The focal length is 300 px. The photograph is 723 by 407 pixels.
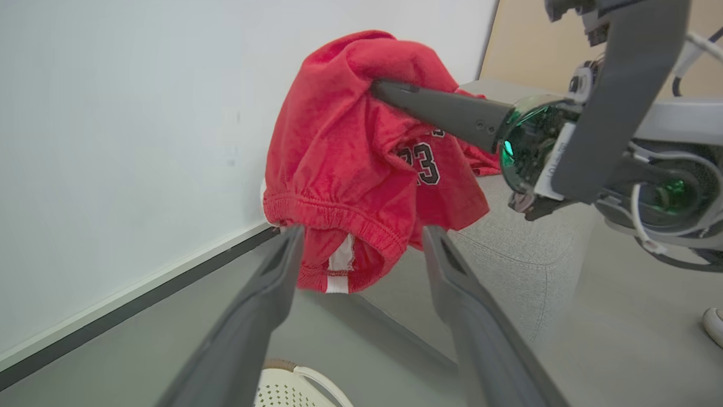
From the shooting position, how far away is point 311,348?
595 millimetres

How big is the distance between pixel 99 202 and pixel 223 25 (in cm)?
37.2

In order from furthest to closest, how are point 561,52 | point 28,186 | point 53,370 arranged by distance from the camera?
point 561,52
point 53,370
point 28,186

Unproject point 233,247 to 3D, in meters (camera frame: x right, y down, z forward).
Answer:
(-0.322, 0.112, 0.754)

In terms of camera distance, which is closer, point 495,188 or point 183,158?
point 495,188

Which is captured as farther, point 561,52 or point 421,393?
point 561,52

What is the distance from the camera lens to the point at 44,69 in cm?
38.3

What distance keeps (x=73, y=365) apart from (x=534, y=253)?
2.658 ft

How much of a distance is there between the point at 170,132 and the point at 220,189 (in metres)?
0.163

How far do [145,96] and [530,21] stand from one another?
3.916 ft

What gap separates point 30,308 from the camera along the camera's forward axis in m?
0.461

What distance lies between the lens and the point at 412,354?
0.602 m

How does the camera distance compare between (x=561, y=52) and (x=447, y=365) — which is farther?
(x=561, y=52)

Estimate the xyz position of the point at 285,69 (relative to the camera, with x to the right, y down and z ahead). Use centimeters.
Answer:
(-16.5, -29.4, 67.8)

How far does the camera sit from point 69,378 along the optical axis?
48.7 centimetres

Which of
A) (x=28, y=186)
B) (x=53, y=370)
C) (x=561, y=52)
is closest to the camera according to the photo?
(x=28, y=186)

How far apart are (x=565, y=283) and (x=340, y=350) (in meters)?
0.424

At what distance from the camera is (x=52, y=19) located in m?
0.371

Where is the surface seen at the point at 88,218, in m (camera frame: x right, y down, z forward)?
(-0.459, 0.024, 0.488)

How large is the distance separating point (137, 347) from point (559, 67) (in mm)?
1453

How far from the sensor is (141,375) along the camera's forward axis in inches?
20.15

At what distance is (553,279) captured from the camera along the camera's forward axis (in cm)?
39.7

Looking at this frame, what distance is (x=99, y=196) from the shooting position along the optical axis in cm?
49.1
